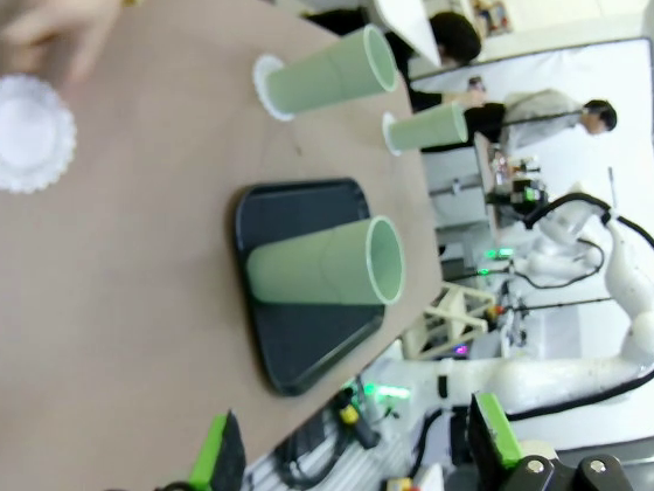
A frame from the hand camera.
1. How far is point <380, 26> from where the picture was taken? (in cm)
112.5 centimetres.
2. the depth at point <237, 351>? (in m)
0.449 metres.
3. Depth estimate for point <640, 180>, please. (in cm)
265.8 centimetres.
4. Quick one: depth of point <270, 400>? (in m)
0.482 metres.
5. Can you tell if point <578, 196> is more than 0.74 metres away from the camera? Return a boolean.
True
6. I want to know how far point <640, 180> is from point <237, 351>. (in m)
3.421 metres.
